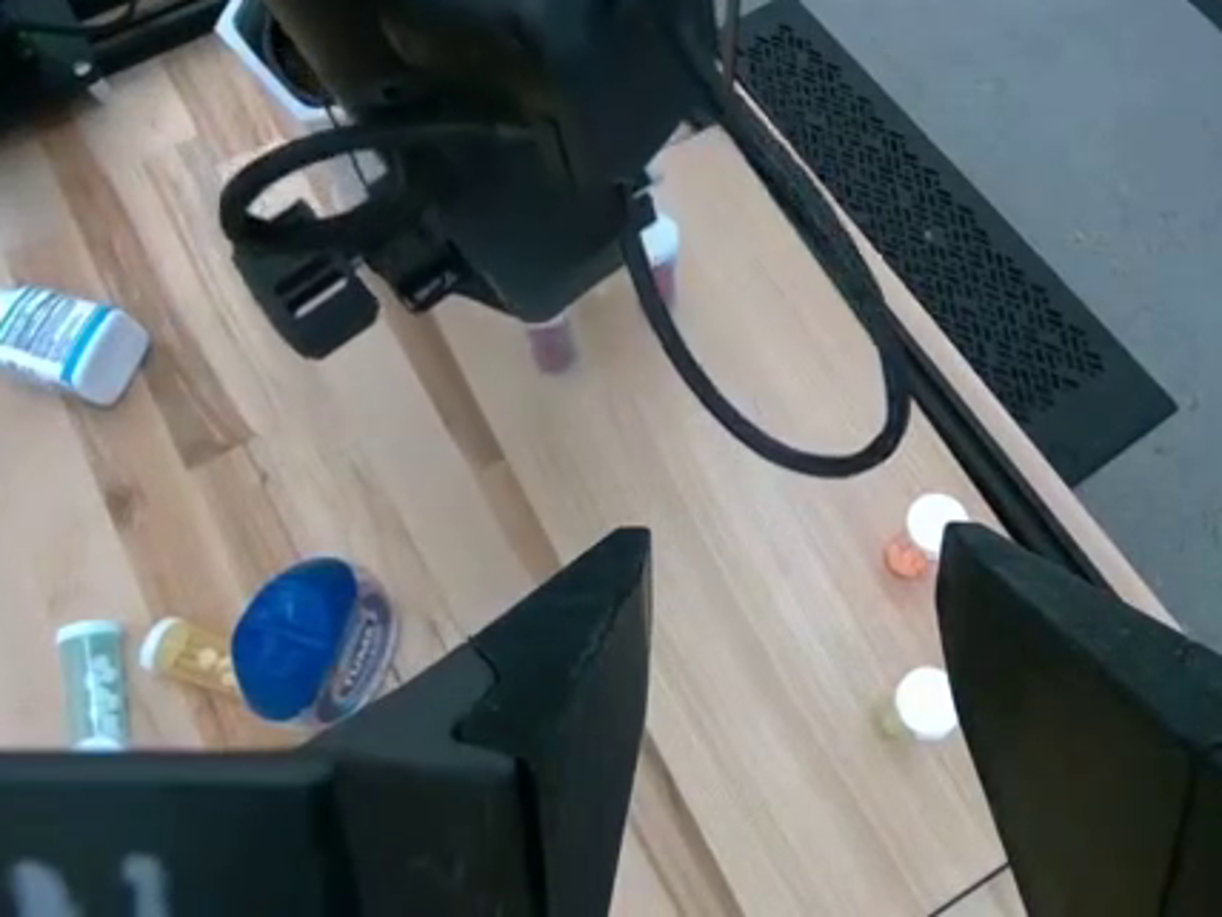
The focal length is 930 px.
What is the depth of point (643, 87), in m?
0.233
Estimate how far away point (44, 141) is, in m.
0.585
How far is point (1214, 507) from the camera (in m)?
1.398
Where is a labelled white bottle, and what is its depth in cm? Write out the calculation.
Location: (61, 341)
Edge pixels: (31, 382), (61, 295)
Size in the image = √((61 - 31)² + (382 - 295)²) = 92 px
Physical size ≈ 4.9 cm
Distance from the camera = focal length · physical size / size in the image = 930 · 4.9 / 92 = 49.5 cm
